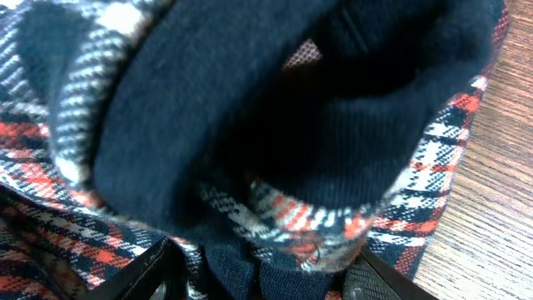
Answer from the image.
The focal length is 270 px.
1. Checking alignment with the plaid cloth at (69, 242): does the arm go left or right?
left
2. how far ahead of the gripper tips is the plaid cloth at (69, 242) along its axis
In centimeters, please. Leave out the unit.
1.6
